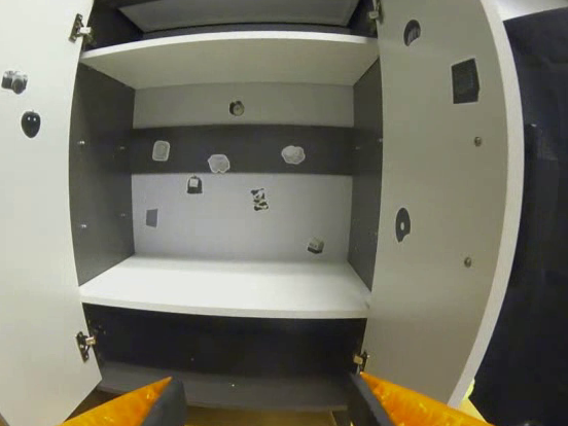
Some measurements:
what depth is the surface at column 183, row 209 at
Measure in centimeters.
68.2 cm
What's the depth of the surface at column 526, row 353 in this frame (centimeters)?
68.6 cm
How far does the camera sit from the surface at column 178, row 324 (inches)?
26.7 in
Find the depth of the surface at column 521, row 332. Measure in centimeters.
72.7 cm
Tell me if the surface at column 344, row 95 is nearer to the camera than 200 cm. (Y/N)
Y
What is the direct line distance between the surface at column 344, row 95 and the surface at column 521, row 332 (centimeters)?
88.7 cm
